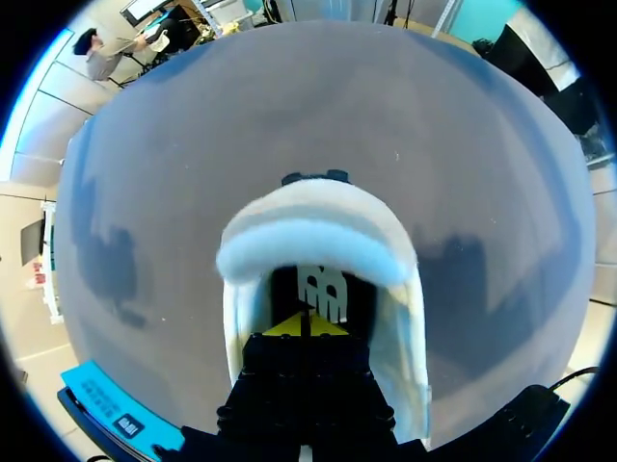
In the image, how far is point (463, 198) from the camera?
0.141m

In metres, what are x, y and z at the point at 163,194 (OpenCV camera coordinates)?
(-0.152, -0.043, 0.174)

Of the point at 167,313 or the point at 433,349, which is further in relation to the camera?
the point at 167,313

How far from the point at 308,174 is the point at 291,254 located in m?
0.115

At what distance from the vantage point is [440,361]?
13.8 cm

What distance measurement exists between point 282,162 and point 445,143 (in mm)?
152

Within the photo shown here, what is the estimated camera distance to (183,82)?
17.9 cm

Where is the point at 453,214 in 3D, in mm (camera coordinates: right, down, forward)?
(127, -19, 142)

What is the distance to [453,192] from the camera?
0.142m

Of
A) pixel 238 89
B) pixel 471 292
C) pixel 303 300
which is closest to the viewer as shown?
pixel 303 300

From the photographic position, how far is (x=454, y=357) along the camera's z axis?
0.136m

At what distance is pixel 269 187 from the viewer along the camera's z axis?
6.31 inches

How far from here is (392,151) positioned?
14.9 cm

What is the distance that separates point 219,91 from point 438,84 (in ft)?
0.808

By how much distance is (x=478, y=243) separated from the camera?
0.138 metres

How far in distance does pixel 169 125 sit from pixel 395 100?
25.3 centimetres

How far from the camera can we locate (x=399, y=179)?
149mm

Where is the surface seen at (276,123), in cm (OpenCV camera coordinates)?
(-2.7, -10.0, 16.1)

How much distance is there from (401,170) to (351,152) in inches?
1.74

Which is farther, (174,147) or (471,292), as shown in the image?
(174,147)

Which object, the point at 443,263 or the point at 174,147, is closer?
the point at 443,263

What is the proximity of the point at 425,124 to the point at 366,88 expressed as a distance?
66 mm

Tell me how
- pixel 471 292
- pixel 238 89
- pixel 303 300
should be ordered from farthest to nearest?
pixel 238 89 > pixel 471 292 > pixel 303 300
